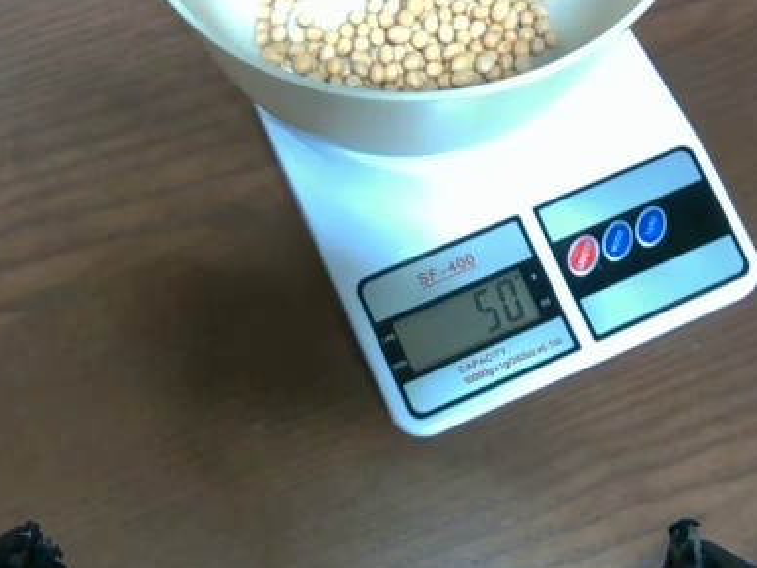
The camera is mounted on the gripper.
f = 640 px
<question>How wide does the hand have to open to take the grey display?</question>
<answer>approx. 2.0cm</answer>
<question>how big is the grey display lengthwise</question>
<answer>approx. 5.0cm</answer>
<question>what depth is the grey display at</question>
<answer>approx. 23.4cm</answer>
